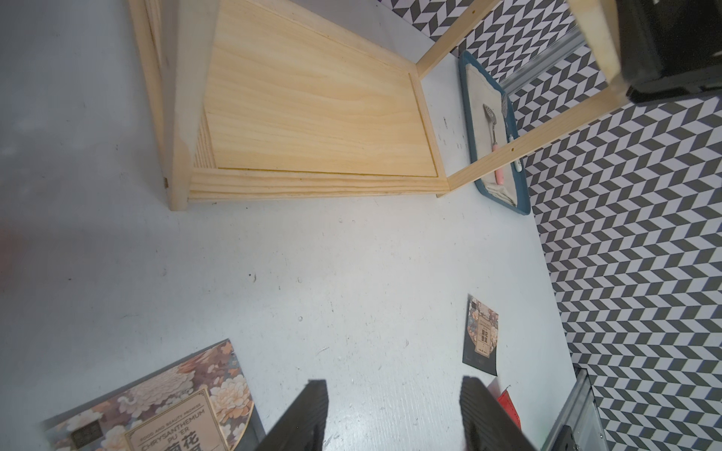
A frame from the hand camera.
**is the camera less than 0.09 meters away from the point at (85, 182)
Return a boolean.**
false

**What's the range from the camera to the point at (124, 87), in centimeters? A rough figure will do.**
~17 centimeters

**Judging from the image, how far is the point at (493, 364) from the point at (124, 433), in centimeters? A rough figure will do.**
~40 centimeters

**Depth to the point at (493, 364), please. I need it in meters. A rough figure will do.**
~0.38 meters

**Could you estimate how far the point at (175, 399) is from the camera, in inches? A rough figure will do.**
~6 inches

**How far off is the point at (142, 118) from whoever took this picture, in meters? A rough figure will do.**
~0.17 meters

